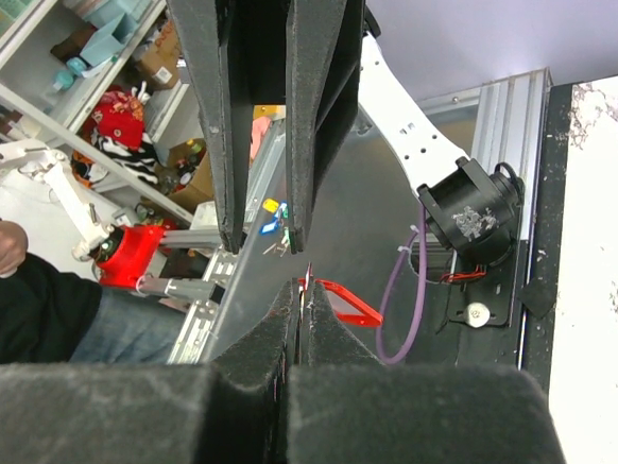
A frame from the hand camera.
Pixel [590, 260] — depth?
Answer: 431 mm
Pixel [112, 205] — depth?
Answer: 2179 mm
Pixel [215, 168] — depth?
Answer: 131 mm
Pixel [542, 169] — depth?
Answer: 529 mm
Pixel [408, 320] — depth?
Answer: 524 mm
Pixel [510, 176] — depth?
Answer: 489 mm
